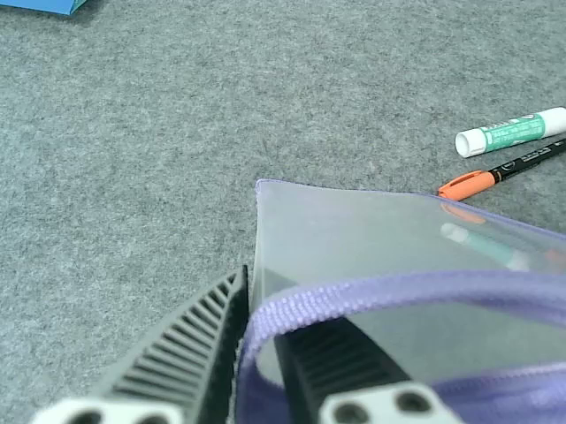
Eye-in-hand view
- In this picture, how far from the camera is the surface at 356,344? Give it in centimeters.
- Approximately 9.4 cm.
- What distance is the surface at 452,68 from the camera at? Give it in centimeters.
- Approximately 34.5 cm.
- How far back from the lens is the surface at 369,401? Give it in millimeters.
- Approximately 74 mm.
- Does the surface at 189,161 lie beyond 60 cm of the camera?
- No.
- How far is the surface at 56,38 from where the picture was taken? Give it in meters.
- Approximately 0.389 m.
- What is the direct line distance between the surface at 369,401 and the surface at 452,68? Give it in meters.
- Approximately 0.340 m.
